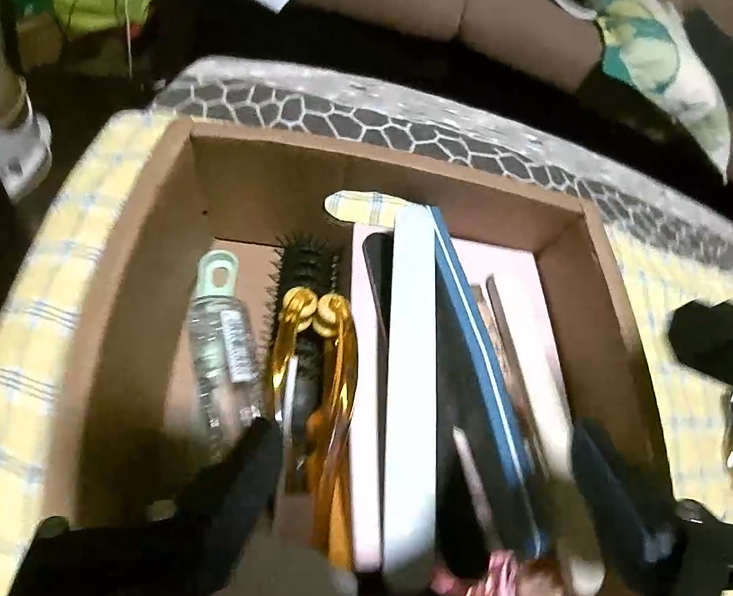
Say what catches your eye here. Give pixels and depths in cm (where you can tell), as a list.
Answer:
- blue book (477, 362): 17.0 cm
- white book (412, 390): 16.9 cm
- open cardboard box (118, 252): 13.9 cm
- black hairbrush (308, 279)
- mint cap (216, 289)

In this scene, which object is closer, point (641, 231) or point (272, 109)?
point (272, 109)

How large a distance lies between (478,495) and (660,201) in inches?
18.20

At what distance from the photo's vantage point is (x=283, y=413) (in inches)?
6.45

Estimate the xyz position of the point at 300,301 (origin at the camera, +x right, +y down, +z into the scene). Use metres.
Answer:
(-0.029, 0.001, 0.189)

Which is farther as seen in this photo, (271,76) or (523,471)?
(271,76)

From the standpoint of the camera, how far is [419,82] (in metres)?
0.83

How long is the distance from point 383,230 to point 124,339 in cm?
14.3

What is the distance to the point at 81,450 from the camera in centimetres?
10.6

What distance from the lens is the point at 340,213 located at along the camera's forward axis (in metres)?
0.23

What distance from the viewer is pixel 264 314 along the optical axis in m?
0.23

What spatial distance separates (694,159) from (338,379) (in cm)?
111.7

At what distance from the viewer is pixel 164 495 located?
0.572 feet

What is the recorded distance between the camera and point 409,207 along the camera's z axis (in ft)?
0.70

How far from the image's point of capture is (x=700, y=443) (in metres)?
0.26

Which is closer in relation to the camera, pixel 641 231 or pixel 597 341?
pixel 597 341

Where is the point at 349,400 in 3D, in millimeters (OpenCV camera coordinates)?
(-7, 42, 173)

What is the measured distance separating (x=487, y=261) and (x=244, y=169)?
14.2 cm
